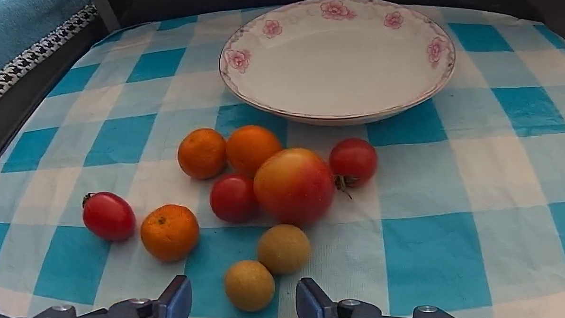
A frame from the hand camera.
In this shot, the vertical image direction of the small tan fruit near 250,285 with respect to the white plate near 339,16 is down.
Pushing the white plate near 339,16 to the small tan fruit near 250,285 moves it, in depth from the camera, closer
If the white plate near 339,16 were picked up and set down at the small tan fruit near 250,285, it would have traveled across the image to the left.
